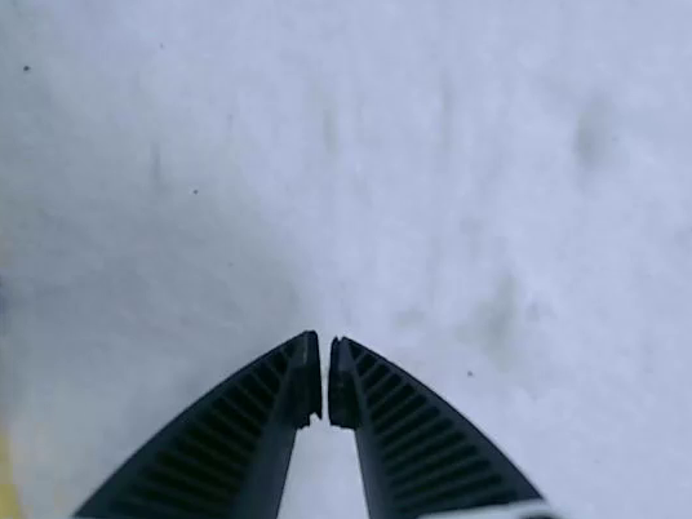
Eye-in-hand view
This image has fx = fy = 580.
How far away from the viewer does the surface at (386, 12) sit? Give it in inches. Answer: It's roughly 5.0 inches from the lens.
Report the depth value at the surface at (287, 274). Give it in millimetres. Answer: I'd estimate 132 millimetres.
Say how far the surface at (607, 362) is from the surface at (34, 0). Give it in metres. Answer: approx 0.149 metres
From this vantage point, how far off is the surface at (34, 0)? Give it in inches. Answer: 4.8 inches, roughly.
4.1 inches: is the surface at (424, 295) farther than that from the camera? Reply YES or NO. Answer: YES
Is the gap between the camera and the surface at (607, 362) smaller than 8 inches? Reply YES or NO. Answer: YES
